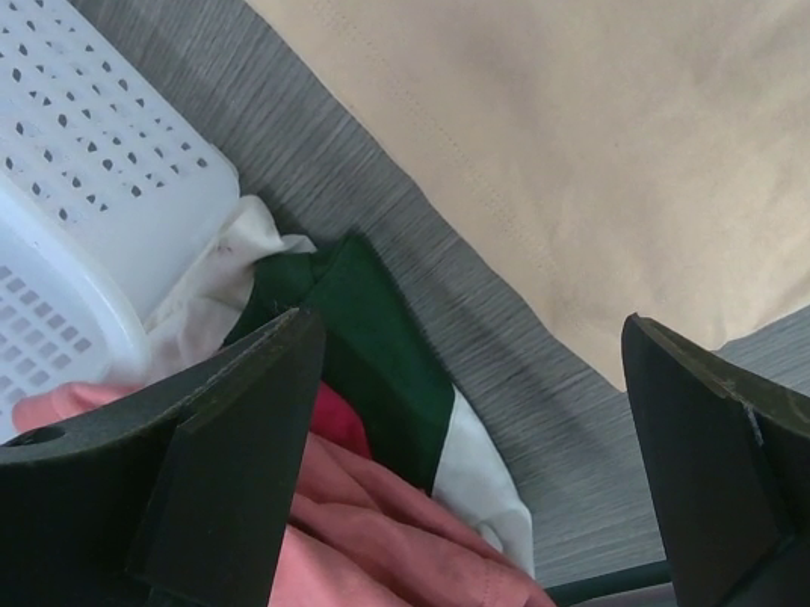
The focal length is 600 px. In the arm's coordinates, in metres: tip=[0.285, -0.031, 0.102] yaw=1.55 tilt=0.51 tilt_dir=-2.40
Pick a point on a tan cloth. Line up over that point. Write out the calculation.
Tan cloth: pixel (680, 103)
Where the gripper would land: (557, 191)
Offset right in the picture ≈ 0.038 m
Offset up in the picture ≈ 0.038 m
Picture right, in the arm's axes = (cos(yaw), sin(yaw)) = (cos(1.55), sin(1.55)) = (0.021, 1.000)
Picture up, in the arm's axes = (-sin(yaw), cos(yaw)) = (-1.000, 0.021)
Move = offset right × picture right + offset up × picture up = 0.038 × (0.021, 1.000) + 0.038 × (-1.000, 0.021) = (-0.037, 0.039) m
New position = tip + move = (0.285, -0.031) + (-0.037, 0.039) = (0.248, 0.008) m
Distance to move = √((-0.037)² + 0.039²) = 0.054 m
Lined up before moving (within 0.02 m)? 0.054 ≥ 0.02, so no
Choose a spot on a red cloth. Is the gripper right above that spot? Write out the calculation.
Red cloth: pixel (367, 542)
Where the gripper would land: (557, 191)
Offset right in the picture ≈ -0.042 m
Offset up in the picture ≈ -0.112 m
Picture right, in the arm's axes = (cos(yaw), sin(yaw)) = (cos(1.55), sin(1.55)) = (0.021, 1.000)
Picture up, in the arm's axes = (-sin(yaw), cos(yaw)) = (-1.000, 0.021)
Move = offset right × picture right + offset up × picture up = -0.042 × (0.021, 1.000) + (-0.112) × (-1.000, 0.021) = (0.111, -0.044) m
New position = tip + move = (0.285, -0.031) + (0.111, -0.044) = (0.396, -0.075) m
Distance to move = √(0.111² + (-0.044)²) = 0.119 m
Lined up (within 0.02 m)? 0.119 ≥ 0.02, so no
